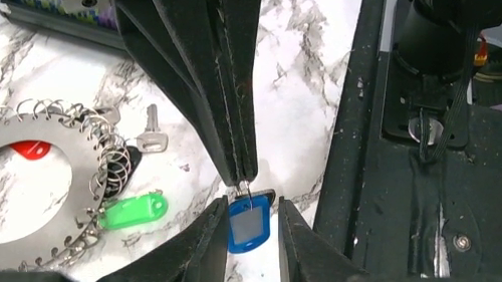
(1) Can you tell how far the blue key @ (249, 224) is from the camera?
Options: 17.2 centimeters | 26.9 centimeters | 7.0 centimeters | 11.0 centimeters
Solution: 17.2 centimeters
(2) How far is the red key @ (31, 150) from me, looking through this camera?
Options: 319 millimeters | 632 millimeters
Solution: 319 millimeters
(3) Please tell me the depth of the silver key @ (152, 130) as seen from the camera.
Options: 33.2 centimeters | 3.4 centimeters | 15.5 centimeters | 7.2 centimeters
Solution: 33.2 centimeters
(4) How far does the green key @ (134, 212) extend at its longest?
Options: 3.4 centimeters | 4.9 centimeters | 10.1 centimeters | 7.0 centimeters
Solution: 4.9 centimeters
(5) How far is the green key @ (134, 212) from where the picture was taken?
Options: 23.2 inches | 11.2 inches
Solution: 11.2 inches
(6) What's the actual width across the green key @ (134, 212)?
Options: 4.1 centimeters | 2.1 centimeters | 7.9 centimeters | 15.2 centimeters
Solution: 2.1 centimeters
